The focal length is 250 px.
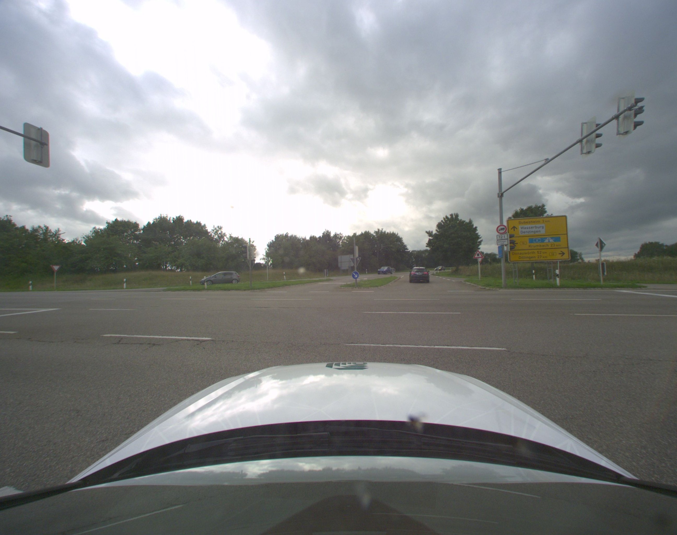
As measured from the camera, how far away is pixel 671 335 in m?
5.03

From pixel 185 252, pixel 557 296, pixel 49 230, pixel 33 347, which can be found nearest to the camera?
pixel 33 347

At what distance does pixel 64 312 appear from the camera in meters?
10.3

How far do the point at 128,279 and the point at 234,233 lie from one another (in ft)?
48.4

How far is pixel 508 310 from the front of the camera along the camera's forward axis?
819 cm

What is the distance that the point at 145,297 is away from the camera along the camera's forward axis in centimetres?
1593

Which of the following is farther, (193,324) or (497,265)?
(497,265)

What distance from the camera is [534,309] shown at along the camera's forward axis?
8167 mm

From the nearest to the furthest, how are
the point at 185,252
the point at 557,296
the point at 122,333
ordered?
the point at 122,333 < the point at 557,296 < the point at 185,252

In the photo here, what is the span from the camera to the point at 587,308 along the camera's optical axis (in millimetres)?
8203

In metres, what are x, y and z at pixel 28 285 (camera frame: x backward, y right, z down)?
(-31.69, -39.34, 2.44)

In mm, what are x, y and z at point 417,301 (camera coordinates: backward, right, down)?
(-10667, 3142, 1478)

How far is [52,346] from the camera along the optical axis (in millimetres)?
5432

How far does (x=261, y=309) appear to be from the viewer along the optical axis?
9.59 m

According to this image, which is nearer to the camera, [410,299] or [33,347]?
[33,347]

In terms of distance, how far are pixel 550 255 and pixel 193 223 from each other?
64562mm

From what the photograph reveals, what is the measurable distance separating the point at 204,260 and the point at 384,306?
41342mm

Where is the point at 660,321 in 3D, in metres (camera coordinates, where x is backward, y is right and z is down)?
(-6.13, 7.69, 1.33)

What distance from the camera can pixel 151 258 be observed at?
145 feet

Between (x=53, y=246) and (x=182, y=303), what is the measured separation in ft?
147

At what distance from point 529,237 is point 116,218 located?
65344mm

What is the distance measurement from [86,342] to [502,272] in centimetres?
3898

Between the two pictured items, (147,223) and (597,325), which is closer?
(597,325)
